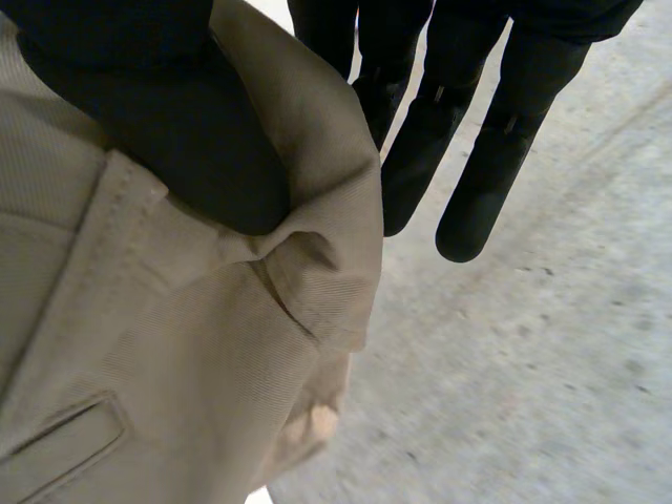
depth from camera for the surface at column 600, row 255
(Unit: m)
0.473 m, roughly.
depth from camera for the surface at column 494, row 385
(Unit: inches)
Estimated at 17.8 in.
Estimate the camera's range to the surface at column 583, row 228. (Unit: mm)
Depth: 495 mm.
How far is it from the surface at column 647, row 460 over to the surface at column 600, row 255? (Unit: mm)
Around 211 mm, point to point.
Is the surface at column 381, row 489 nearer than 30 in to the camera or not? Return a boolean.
true
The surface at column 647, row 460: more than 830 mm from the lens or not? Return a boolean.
false
